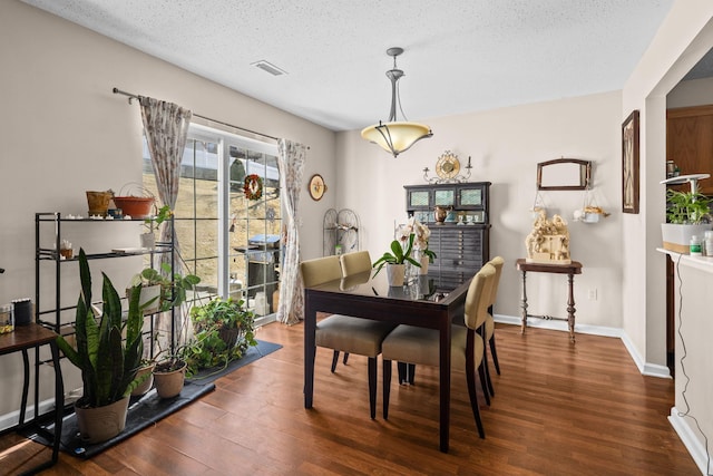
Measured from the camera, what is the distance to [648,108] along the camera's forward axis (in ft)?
9.63

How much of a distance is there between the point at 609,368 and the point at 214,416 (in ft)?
10.0

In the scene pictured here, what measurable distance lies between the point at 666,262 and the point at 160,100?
417 centimetres

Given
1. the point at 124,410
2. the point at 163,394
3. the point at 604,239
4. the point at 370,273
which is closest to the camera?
the point at 124,410

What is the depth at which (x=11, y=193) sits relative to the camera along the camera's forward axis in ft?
7.40

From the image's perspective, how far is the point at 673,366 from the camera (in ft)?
9.84

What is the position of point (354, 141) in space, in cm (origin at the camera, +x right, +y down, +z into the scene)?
(-2, -139, 541)

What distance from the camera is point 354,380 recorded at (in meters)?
2.88

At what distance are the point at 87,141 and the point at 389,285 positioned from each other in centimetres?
232

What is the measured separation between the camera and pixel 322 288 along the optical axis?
251 cm

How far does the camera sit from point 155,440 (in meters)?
2.10

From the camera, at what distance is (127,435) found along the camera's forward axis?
6.97ft

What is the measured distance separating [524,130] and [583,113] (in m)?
0.59

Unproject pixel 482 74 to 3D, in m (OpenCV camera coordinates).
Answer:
(1.14, -1.48, 3.41)

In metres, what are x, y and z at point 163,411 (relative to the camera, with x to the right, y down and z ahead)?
(-1.21, 1.09, 2.37)

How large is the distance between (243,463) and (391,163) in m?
4.01

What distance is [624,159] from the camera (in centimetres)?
366

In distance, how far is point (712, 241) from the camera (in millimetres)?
1816

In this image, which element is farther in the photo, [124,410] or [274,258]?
[274,258]

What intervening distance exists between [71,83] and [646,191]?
13.9 ft

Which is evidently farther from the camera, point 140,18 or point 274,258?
point 274,258

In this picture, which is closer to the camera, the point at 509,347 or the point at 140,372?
the point at 140,372

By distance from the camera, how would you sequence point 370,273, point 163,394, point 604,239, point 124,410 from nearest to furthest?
point 124,410 < point 163,394 < point 370,273 < point 604,239
